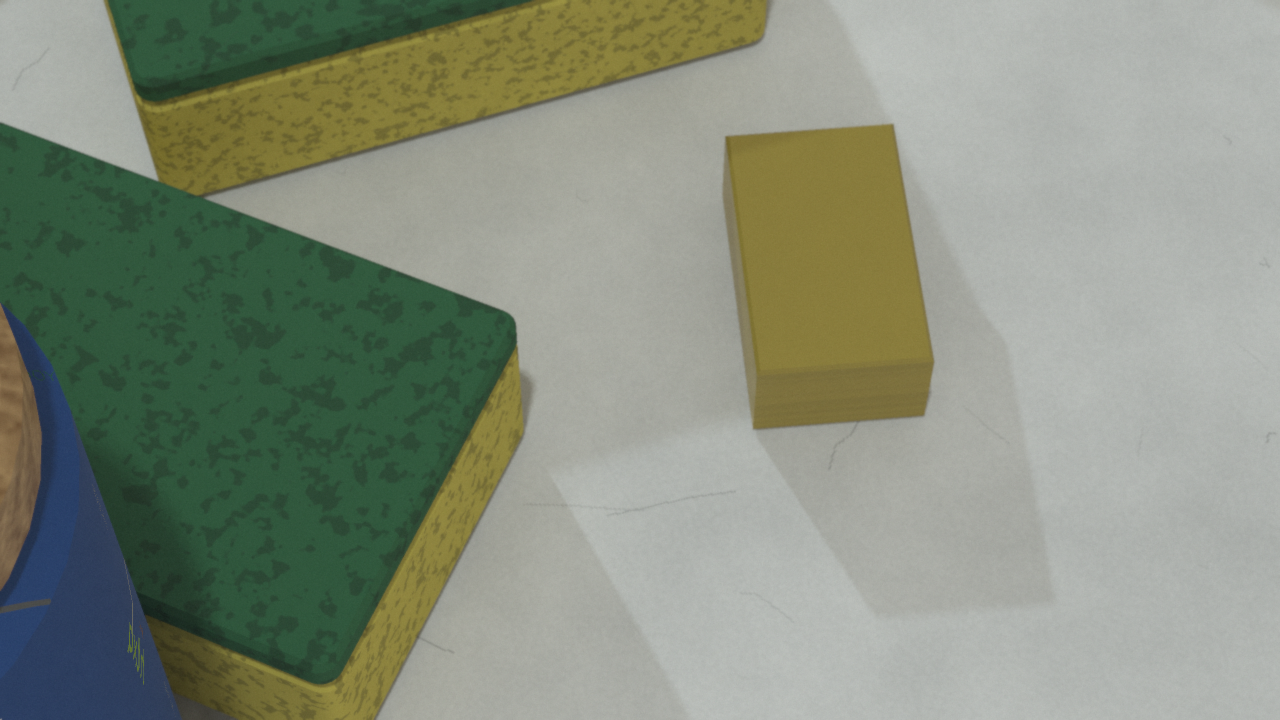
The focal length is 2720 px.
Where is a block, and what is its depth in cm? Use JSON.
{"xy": [825, 277], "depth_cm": 45.1}
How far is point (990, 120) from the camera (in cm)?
49.1
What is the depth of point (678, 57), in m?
0.494
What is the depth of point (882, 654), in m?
0.437
